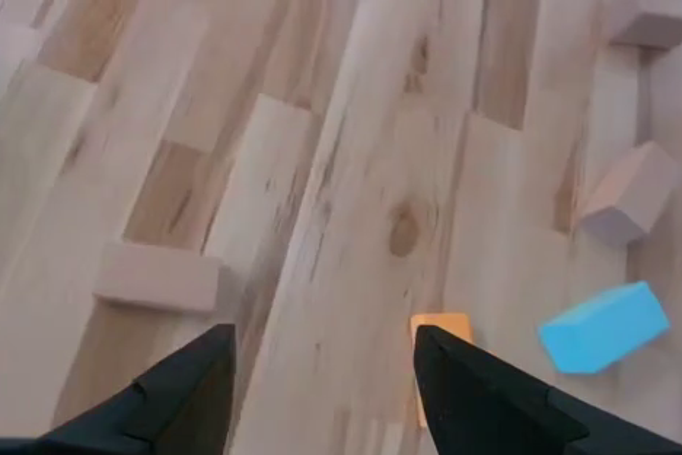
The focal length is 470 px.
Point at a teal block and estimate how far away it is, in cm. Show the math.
Position in the image: (618, 320)
Edges: (552, 358), (656, 300)
Size in the image = √((656 - 552)² + (358 - 300)²) = 119 px
True size ≈ 6.6 cm
Depth = focal length × true size / size in the image = 470 × 6.6 / 119 = 26.1 cm
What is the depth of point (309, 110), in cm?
29.1
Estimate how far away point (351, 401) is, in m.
0.25
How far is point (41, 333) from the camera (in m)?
0.23
